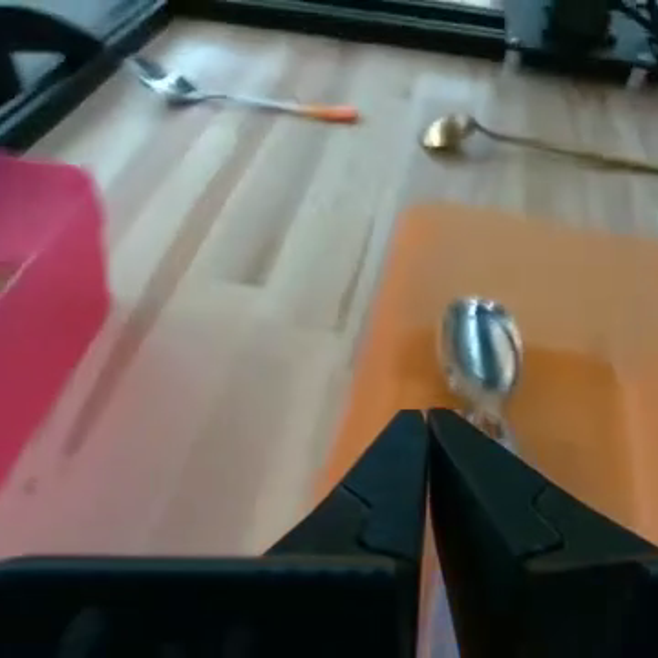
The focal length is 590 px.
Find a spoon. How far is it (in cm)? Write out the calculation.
Location: (481, 348)
Endpoints: (443, 369), (520, 369)
Span in the image = 520 − 443 = 77 px
Physical span ≈ 3.4 cm
Depth = focal length × physical span ÷ span in the image = 590 × 3.4 ÷ 77 = 26.1 cm
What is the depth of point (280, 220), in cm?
35.0
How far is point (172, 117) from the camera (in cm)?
42.2
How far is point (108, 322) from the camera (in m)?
0.286
